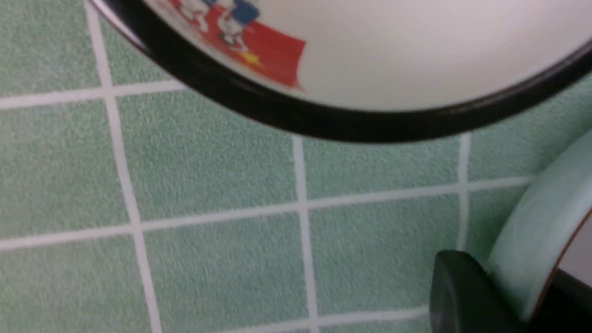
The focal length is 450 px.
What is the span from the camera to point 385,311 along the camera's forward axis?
0.143 metres

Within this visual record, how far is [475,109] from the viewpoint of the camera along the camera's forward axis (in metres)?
0.088

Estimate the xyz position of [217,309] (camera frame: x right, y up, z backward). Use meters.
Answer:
(-0.024, -0.043, -0.137)

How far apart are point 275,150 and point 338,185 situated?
0.069ft

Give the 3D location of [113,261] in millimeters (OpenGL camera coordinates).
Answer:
(-52, -27, -130)

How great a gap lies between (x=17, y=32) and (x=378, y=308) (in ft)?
0.411

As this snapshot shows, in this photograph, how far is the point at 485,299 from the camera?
94mm

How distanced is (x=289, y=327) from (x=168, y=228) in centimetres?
4.9

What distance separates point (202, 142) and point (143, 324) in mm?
59

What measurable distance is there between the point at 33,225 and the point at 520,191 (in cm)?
14.0

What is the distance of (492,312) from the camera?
0.090m

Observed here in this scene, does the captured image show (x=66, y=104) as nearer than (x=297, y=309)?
Yes

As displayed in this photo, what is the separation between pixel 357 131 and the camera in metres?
0.090

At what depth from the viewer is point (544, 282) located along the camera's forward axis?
3.74 inches

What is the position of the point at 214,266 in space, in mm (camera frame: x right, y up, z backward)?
(-24, -29, -133)

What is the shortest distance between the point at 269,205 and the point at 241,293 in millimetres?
29

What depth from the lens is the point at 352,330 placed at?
144mm

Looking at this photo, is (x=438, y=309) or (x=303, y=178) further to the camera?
(x=303, y=178)

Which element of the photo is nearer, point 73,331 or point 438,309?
point 438,309

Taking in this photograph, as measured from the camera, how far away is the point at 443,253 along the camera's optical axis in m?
0.112

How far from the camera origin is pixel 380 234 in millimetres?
136
